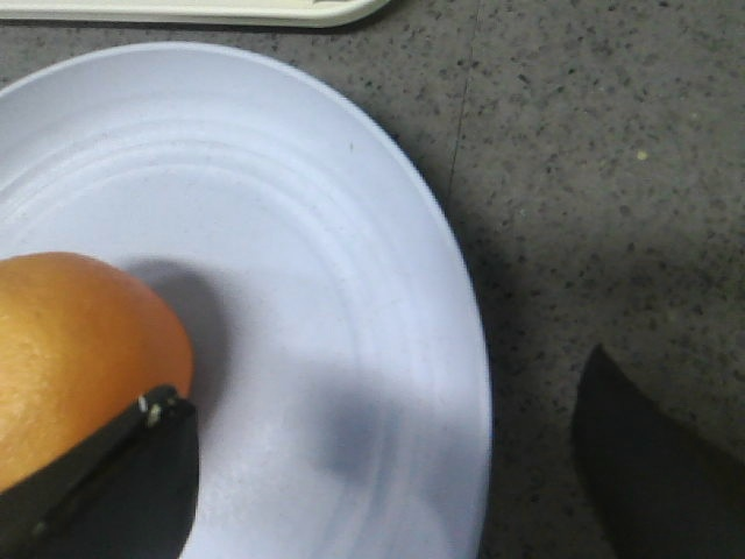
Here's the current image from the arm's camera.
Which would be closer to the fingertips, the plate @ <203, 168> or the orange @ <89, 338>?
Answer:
orange
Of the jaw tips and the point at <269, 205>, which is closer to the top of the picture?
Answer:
the point at <269, 205>
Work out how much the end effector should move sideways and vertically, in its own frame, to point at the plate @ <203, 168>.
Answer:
6.1 cm to the left / 3.2 cm up
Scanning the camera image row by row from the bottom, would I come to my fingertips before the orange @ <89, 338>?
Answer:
yes
